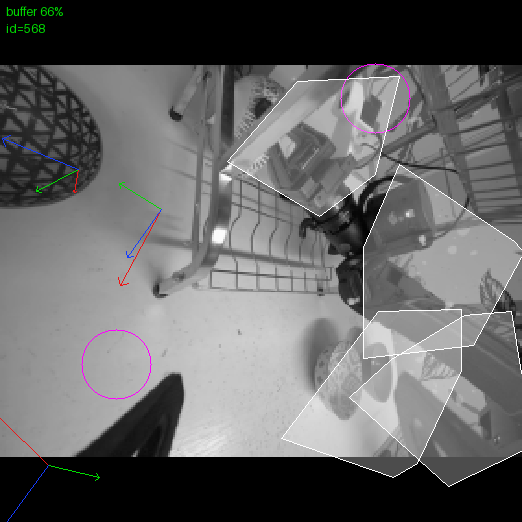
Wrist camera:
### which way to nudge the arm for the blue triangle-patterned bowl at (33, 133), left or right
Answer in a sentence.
That's left.

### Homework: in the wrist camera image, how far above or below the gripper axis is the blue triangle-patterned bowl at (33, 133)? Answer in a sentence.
I'd say 92 mm up.

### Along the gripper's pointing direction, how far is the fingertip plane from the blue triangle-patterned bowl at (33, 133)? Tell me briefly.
Still 160 mm.

